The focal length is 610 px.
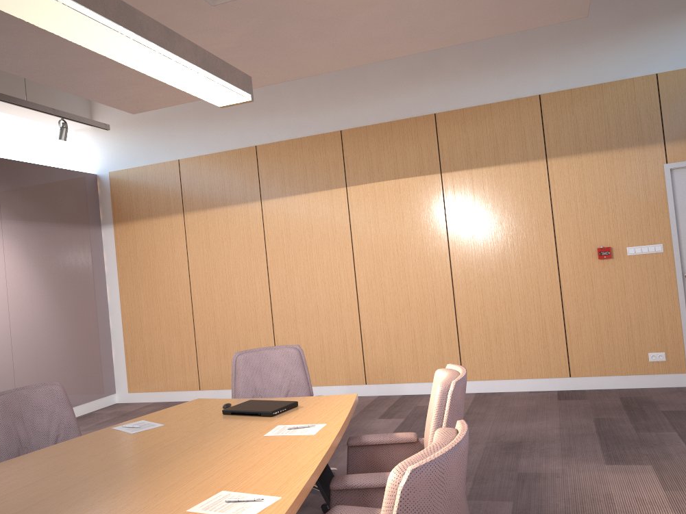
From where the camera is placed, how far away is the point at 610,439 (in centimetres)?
448

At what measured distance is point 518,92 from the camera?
632cm

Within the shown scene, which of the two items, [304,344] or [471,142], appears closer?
[471,142]

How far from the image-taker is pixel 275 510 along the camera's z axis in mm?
1742

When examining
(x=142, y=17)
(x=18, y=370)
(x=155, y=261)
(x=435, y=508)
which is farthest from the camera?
(x=155, y=261)

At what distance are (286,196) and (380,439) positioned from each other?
4670mm

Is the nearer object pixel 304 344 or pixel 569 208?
pixel 569 208

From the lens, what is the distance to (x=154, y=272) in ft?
25.5

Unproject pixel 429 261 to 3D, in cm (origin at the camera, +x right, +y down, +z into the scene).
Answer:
(94, 4, 663)

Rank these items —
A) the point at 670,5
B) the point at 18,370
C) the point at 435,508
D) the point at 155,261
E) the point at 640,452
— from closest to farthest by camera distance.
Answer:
the point at 435,508, the point at 640,452, the point at 670,5, the point at 18,370, the point at 155,261

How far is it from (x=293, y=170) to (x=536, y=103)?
278cm

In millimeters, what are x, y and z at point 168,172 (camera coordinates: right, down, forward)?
(-2204, -1077, 7688)

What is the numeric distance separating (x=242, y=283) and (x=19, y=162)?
9.37ft

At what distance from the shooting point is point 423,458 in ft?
4.85

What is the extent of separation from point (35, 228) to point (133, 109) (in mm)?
2408

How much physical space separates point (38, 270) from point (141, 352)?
5.41 ft

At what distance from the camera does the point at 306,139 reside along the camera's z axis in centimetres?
709

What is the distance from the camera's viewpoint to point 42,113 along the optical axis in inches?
288

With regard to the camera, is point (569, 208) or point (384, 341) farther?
point (384, 341)

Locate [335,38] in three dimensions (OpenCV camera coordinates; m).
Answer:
(-0.05, -1.57, 4.37)

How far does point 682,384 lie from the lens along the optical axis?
19.2 ft

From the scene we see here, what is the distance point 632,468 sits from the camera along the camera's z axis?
3848 millimetres

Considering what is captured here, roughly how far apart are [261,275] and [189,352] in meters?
1.40
